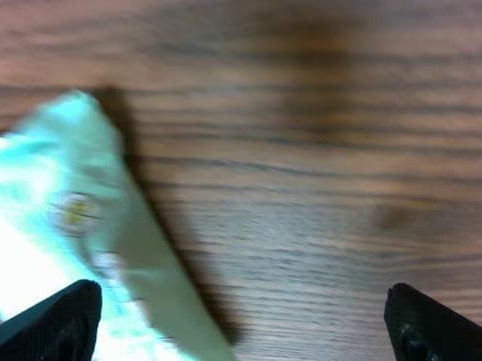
Find: distance between gripper tips and the packet @ 41,222.
6.9 cm.
